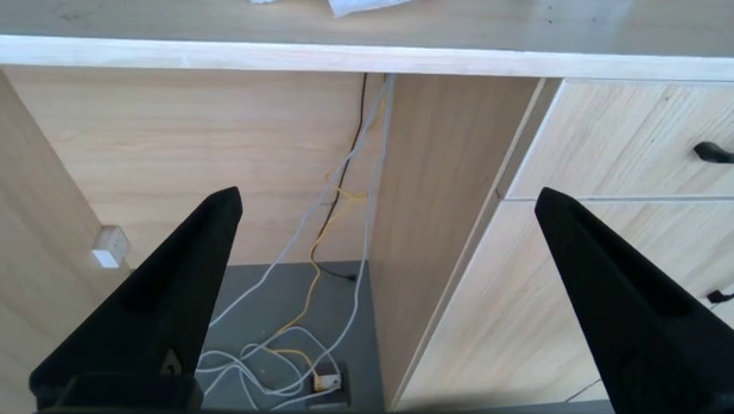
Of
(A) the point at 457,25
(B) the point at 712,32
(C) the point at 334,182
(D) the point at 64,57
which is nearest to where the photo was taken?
(D) the point at 64,57

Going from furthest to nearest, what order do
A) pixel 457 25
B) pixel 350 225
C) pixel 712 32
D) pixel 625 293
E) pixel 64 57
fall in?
pixel 350 225 > pixel 712 32 > pixel 457 25 > pixel 64 57 > pixel 625 293

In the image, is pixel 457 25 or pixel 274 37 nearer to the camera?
pixel 274 37

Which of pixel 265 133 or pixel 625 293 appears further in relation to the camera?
pixel 265 133

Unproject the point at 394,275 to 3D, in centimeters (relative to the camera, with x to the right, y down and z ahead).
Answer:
(6.0, 14.8, 85.2)

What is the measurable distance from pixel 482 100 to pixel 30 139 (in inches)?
34.96

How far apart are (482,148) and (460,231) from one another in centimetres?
11.1

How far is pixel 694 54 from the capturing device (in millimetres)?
292

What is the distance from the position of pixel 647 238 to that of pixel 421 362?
1.297ft

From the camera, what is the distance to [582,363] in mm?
766

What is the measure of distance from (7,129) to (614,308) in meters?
1.00

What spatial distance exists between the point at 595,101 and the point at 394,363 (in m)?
0.72

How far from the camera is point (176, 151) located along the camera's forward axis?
0.91 metres

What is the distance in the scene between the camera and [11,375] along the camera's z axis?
0.76 metres

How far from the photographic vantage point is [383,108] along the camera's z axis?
2.731 feet

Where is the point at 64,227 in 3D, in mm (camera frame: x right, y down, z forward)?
(-687, 47, 895)

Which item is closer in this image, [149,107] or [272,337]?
[149,107]

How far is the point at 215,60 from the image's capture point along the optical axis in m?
0.25

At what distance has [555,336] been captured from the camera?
65.2cm

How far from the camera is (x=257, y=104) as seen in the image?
83.7cm

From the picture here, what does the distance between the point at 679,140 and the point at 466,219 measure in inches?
8.02

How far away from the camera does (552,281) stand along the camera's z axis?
512 mm

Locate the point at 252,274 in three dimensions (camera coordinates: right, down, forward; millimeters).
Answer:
(-351, 208, 1215)
